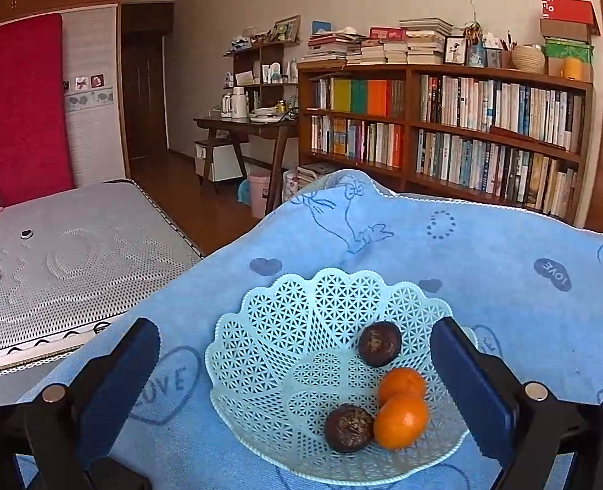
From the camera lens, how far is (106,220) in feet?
4.945

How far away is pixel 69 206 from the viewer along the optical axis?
5.570ft

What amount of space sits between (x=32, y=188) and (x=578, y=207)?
12.328 ft

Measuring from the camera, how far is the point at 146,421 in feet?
0.676

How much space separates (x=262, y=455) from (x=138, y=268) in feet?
3.599

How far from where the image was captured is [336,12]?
178.3 centimetres

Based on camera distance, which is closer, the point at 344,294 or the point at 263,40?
the point at 344,294

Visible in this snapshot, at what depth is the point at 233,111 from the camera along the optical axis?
243.7 centimetres

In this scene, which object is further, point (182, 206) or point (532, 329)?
point (182, 206)

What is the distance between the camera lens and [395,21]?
4.892 feet

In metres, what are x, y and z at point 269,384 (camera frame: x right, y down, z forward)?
(-0.026, 0.119, 0.270)

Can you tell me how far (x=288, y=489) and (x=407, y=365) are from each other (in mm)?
156

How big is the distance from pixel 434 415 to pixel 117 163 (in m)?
3.660

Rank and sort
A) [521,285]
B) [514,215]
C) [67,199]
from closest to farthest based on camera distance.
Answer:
1. [521,285]
2. [514,215]
3. [67,199]

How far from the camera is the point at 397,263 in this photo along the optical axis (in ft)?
1.452

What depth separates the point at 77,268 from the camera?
3.509ft

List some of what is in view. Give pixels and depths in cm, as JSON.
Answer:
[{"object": "basket", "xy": [285, 351], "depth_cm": 30.1}]

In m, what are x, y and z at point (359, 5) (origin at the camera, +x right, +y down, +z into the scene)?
(0.362, -1.420, 1.626)
